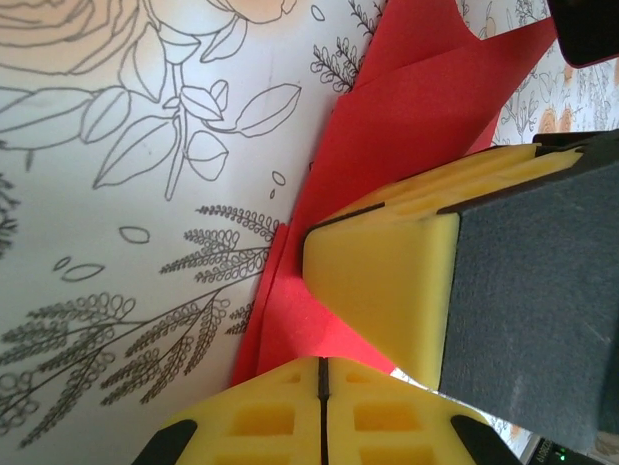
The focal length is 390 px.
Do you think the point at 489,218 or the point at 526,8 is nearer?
the point at 489,218

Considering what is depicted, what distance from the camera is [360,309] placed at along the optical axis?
83 mm

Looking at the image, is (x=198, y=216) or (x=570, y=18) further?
(x=570, y=18)

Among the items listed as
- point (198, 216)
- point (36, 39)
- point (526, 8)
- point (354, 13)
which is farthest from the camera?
point (526, 8)

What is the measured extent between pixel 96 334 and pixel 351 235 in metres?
0.051

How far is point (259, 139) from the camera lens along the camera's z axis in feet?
0.283

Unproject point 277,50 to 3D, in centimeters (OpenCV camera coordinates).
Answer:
(-0.7, -4.0, 8.6)

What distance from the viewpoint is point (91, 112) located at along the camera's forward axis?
2.46 inches

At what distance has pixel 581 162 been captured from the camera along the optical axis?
0.071 meters

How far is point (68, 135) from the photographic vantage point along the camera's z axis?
0.200ft

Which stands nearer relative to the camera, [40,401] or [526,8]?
[40,401]

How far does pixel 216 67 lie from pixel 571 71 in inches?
10.60

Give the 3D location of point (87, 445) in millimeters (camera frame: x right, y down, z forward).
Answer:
(-40, 38, 70)

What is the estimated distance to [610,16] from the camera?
9.8cm

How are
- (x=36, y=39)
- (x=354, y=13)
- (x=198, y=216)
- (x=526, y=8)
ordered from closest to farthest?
(x=36, y=39) → (x=198, y=216) → (x=354, y=13) → (x=526, y=8)

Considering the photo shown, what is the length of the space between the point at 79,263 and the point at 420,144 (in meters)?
0.095

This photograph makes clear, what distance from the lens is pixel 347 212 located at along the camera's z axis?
0.100m

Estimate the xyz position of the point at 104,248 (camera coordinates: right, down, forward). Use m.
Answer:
(-0.035, 0.003, 0.067)

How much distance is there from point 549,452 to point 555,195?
1.327 ft

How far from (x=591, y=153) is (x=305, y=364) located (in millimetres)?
72

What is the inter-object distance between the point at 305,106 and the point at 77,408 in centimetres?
7.7

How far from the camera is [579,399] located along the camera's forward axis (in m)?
0.074

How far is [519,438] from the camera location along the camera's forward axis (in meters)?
0.301
